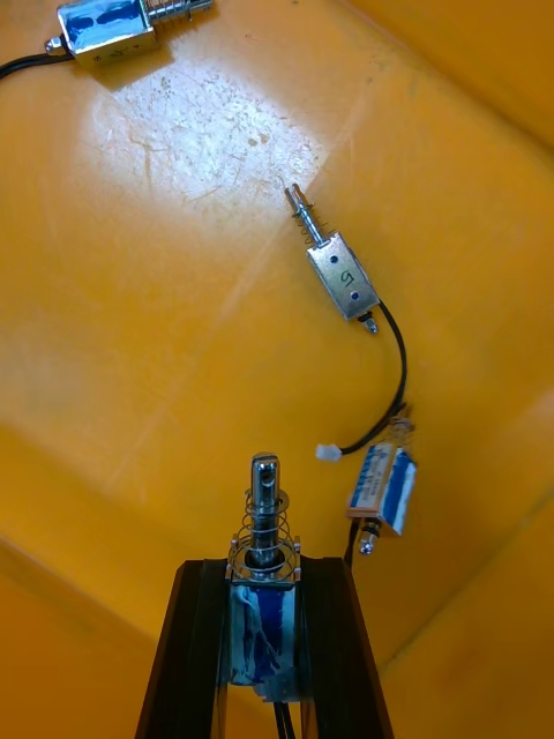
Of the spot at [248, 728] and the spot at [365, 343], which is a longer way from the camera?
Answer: The spot at [248, 728].
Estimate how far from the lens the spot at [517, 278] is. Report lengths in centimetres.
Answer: 17.1 centimetres.
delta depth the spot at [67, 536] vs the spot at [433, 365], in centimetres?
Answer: 3.0 centimetres.
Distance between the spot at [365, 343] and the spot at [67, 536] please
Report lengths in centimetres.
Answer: 16.1 centimetres.
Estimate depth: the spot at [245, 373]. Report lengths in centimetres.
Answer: 18.7 centimetres.
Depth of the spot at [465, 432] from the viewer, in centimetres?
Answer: 18.3 centimetres.
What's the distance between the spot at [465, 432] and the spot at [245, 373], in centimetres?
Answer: 9.3 centimetres.
